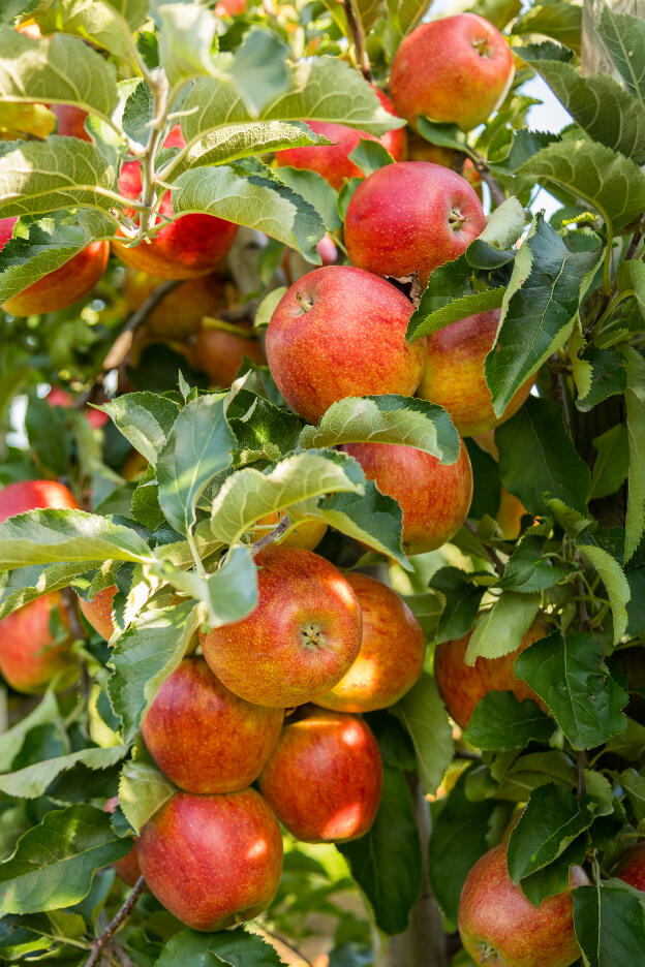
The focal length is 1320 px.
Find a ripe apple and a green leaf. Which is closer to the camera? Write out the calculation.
Ripe apple: pixel (288, 632), depth ≈ 56.6 cm
Green leaf: pixel (390, 855), depth ≈ 74.6 cm
Comparison: 56.6 < 74.6
Closer: ripe apple
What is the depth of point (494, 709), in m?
0.649
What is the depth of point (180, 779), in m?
0.651
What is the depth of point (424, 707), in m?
0.717
